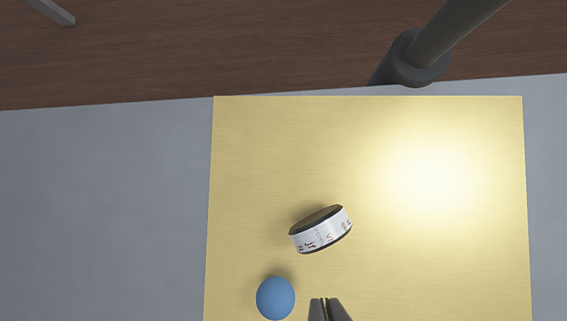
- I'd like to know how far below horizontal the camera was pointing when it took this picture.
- Approximately 84 degrees
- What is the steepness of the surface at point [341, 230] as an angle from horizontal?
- Approximately 35 degrees
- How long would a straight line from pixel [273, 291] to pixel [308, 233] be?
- Approximately 10.3 centimeters
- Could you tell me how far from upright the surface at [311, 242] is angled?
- Approximately 67 degrees
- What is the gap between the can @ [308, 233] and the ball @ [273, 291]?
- Approximately 4.9 centimeters
